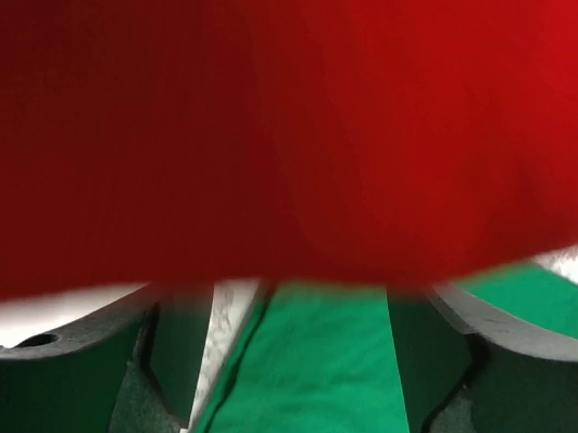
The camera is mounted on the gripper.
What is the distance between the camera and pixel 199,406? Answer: approx. 184 mm
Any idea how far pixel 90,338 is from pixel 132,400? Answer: approx. 14 mm
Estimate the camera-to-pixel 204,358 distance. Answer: approx. 174 mm
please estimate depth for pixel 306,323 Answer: approx. 183 mm
